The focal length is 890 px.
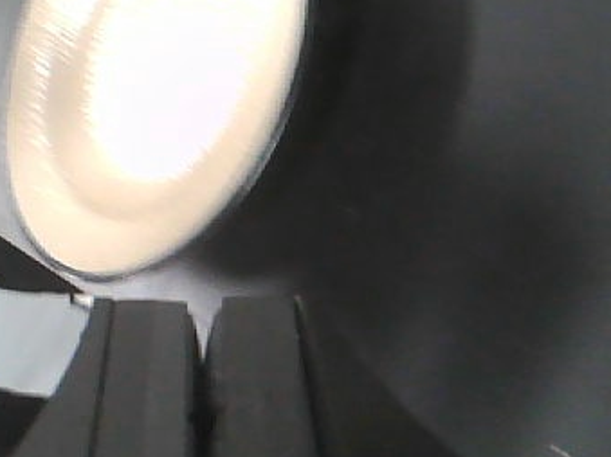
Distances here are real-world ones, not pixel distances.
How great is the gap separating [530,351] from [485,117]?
0.083 meters

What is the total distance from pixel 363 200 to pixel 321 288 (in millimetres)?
40

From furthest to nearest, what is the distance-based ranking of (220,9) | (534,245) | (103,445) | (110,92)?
(110,92)
(220,9)
(534,245)
(103,445)

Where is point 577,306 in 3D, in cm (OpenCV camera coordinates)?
(8.6, 2.4, 30.2)

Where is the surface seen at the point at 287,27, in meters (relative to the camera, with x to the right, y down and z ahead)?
(-0.006, -0.077, 0.340)

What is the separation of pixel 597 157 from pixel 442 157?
57mm

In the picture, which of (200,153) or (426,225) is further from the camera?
(200,153)

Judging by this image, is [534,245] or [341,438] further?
[534,245]

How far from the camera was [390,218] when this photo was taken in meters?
0.353

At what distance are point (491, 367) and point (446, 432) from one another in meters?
0.028

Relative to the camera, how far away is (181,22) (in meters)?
0.418

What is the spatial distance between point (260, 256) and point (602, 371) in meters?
0.151

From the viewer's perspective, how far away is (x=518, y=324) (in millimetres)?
314

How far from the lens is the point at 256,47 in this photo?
36.7 centimetres

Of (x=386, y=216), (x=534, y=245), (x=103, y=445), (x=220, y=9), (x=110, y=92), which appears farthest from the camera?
(x=110, y=92)

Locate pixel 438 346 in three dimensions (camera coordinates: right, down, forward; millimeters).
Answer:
(47, 41, 332)

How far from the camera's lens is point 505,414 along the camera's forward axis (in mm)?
313

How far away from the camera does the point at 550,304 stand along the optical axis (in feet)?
1.012

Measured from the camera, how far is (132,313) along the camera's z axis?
0.110 m

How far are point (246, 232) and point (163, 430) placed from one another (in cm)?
31.4

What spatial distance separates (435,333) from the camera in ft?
1.094

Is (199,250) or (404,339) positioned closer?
(404,339)

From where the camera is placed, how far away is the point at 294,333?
108 mm
